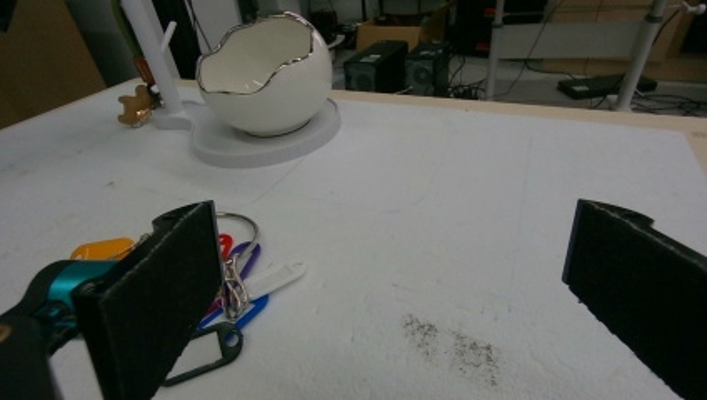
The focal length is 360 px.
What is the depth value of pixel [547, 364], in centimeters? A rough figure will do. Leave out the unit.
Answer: 17
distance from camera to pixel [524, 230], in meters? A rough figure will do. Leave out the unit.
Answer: 0.25
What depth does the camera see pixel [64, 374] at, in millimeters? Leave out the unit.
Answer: 193
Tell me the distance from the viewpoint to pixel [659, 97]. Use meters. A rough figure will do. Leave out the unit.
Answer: 1.86
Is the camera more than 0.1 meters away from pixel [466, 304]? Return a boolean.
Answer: true
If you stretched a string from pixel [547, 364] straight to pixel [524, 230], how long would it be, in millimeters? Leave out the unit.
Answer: 97
